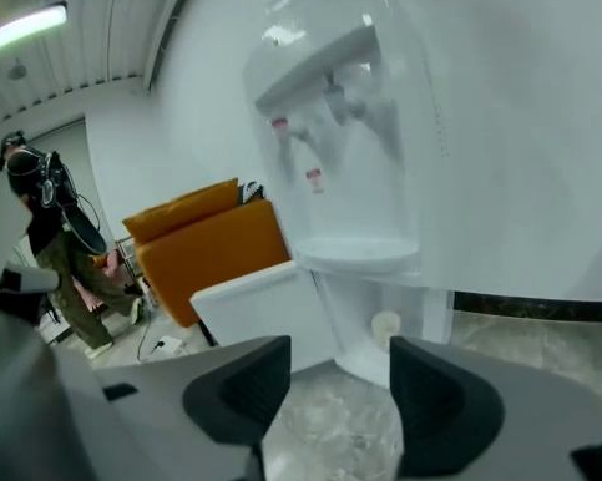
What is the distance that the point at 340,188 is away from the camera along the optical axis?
0.291 metres

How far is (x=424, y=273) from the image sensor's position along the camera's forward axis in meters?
0.209

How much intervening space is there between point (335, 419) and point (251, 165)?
1.178 meters

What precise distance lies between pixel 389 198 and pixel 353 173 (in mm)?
67

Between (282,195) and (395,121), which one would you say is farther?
(282,195)

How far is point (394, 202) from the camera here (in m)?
0.231

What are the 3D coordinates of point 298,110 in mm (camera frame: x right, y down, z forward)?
(-11, -211, 276)

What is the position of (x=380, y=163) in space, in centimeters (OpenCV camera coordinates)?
(10.3, -10.4, 22.6)

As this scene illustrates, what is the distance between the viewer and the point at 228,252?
0.903 meters

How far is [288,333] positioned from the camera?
0.486 m

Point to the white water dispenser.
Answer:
(343, 178)

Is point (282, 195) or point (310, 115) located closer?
point (310, 115)

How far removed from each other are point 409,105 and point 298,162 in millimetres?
212

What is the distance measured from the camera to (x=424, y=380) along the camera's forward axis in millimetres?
56

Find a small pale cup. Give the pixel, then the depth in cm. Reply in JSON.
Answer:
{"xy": [385, 328], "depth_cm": 47.4}

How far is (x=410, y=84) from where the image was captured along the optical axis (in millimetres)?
149

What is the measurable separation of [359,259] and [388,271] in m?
0.043

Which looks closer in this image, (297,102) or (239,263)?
(297,102)

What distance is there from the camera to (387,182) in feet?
0.752

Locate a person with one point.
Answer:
(51, 238)
